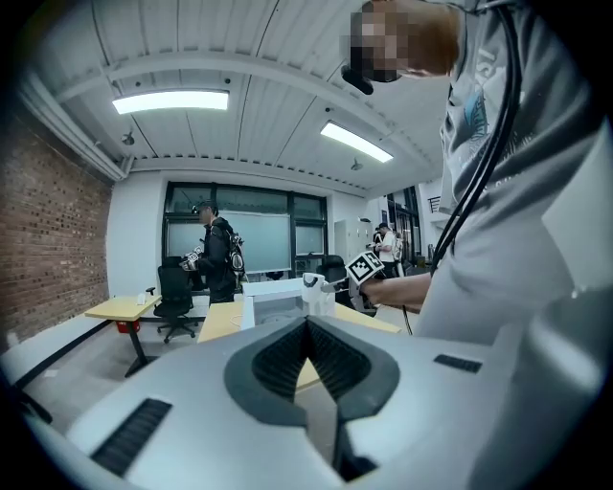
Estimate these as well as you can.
What depth would a depth sensor at the camera report for the surface at (233, 179)? Give it in m.
Answer:
2.47
how far apart the surface at (233, 179) and the cup located at (314, 284)
Give it in m.
Answer:
2.83
The cup located at (314, 284) or the person located at (215, 253): which one is farther away from the camera?
Answer:
person
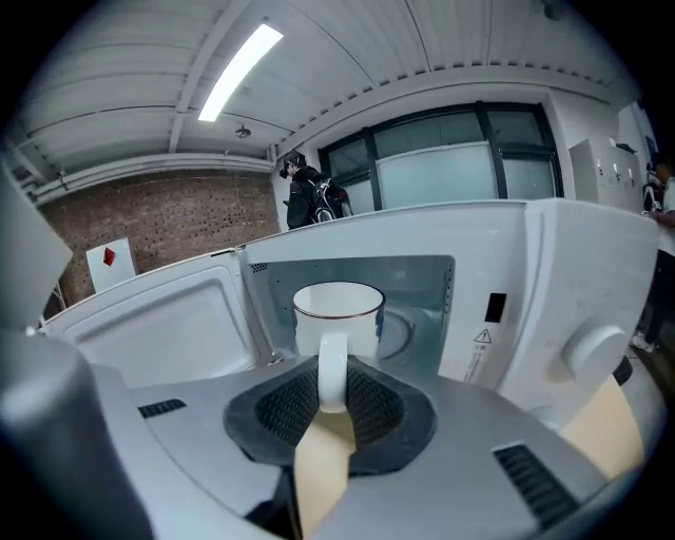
What depth would a depth sensor at the camera report for the surface at (402, 159)? Give it in m.
Answer:
1.89
how far apart the surface at (193, 254) and the surface at (228, 230)
Give it in m.
Answer:
0.69
The surface at (228, 230) or the surface at (193, 254): which one is farther away from the camera?
Answer:
surface at (228, 230)
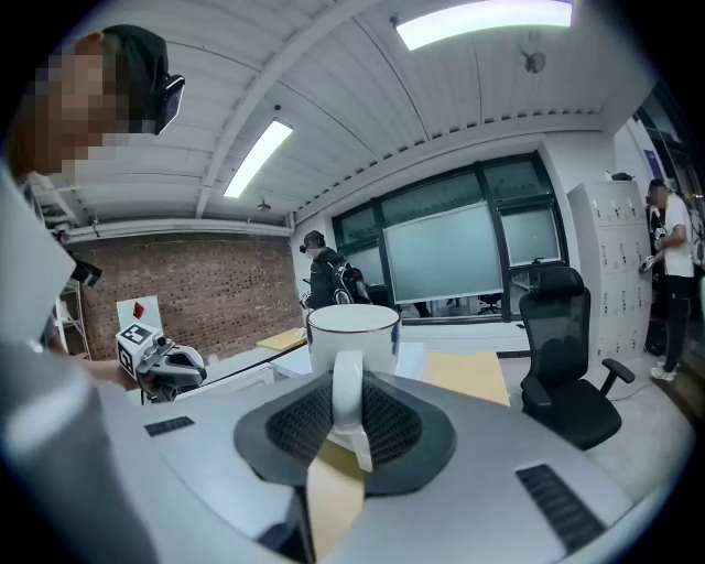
What depth would a depth sensor at the camera report for the brick wall located at (205, 297)? Give it in m.
Answer:
2.15
how far apart the surface at (447, 311) and the brick wall located at (205, 297)
Give it in m.
Answer:
3.77
The surface at (447, 311) or the surface at (217, 169): which one is farther away from the camera?
Answer:
surface at (447, 311)
